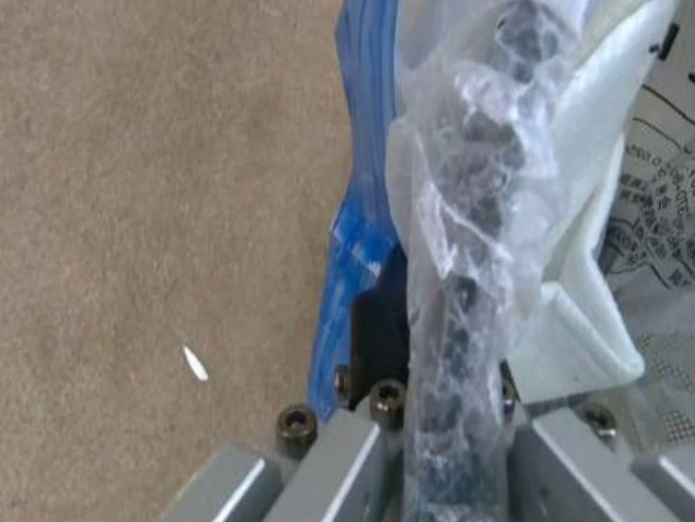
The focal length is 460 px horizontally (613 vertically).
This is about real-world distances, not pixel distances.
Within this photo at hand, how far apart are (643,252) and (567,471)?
21.0cm

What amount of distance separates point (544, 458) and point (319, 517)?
43 mm

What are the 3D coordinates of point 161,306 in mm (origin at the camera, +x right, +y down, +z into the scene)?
(-165, 30, 419)

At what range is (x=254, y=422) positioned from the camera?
42.2 cm

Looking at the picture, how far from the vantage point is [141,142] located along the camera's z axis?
0.43 m

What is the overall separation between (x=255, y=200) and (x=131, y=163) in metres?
0.11

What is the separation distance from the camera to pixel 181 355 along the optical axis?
0.42 metres

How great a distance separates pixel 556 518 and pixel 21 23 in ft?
1.68

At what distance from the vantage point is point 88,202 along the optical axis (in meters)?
0.42

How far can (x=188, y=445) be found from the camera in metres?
0.41

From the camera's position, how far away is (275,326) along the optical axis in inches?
17.01

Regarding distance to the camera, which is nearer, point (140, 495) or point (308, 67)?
point (140, 495)

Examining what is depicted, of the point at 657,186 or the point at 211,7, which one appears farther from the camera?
the point at 211,7

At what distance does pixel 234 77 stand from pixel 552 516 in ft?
1.39

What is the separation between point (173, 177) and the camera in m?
0.43

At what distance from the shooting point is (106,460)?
0.40 meters

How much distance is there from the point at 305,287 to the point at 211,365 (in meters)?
0.10

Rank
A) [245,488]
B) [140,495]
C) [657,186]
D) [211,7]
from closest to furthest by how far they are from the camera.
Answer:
[245,488]
[657,186]
[140,495]
[211,7]

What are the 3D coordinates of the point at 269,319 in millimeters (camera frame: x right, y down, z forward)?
(-71, 41, 432)

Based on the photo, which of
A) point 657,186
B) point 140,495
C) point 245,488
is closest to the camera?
point 245,488

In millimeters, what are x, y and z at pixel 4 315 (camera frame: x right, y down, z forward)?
(-290, 35, 400)

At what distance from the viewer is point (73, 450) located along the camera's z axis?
0.40m

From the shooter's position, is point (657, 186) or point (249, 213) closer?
point (657, 186)
